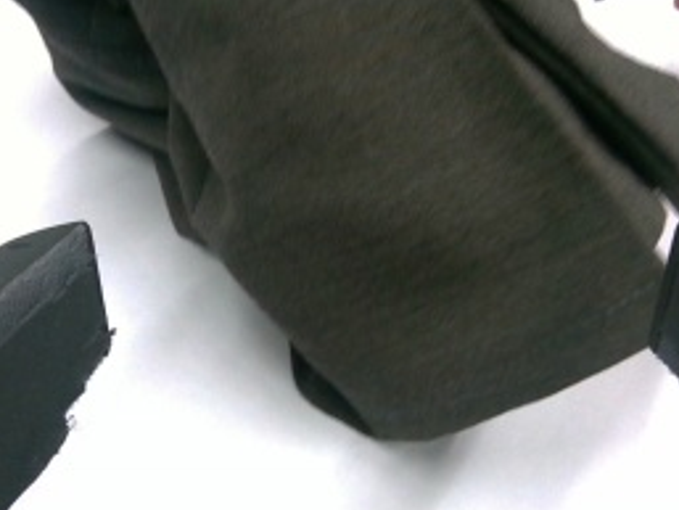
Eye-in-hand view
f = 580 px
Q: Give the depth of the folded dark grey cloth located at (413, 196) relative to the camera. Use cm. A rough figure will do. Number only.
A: 12
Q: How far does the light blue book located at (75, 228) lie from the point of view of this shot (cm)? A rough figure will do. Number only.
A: No light blue book visible
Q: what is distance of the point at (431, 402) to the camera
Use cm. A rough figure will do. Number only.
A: 14
